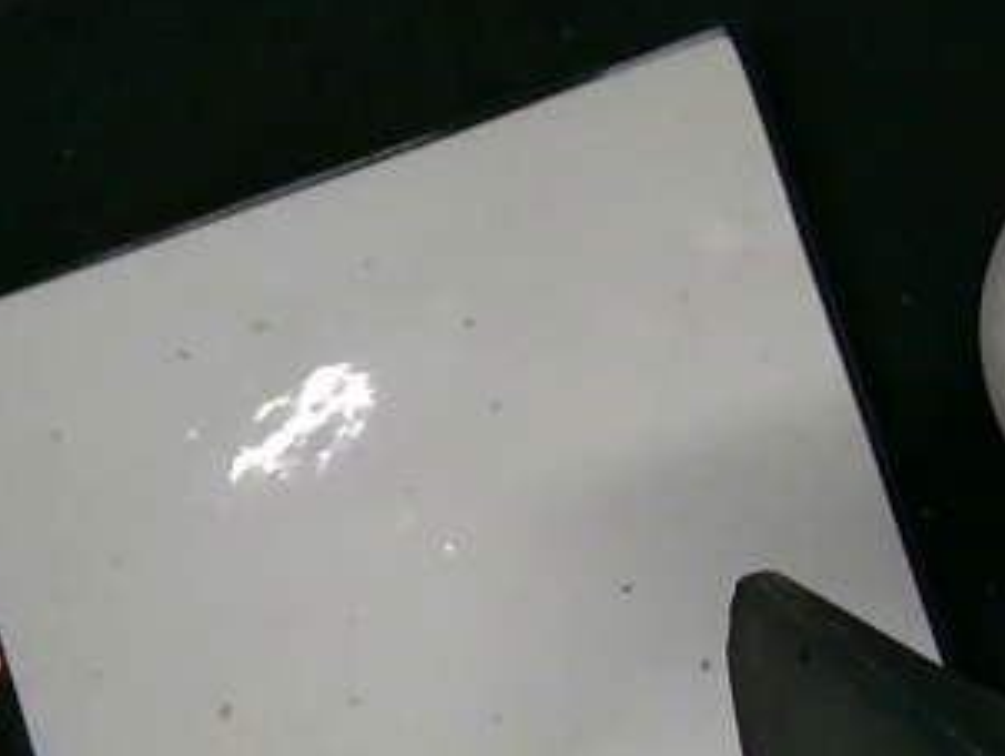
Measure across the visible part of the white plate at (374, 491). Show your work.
Actual span ≈ 20.8 cm
Edges: (34, 736), (881, 488)
Apparent span = sqrt((881 - 34)^2 + (736 - 488)^2) = 883 px
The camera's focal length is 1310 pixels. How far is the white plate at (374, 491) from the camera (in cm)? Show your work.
Depth = focal length * actual span / apparent span = 1310 * 20.8 / 883 = 30.9 cm
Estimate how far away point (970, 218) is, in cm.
28.6
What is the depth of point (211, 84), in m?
0.32
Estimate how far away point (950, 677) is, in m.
0.11
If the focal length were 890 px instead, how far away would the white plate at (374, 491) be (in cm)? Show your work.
Depth = focal length * actual span / apparent span = 890 * 20.8 / 883 = 21.0 cm
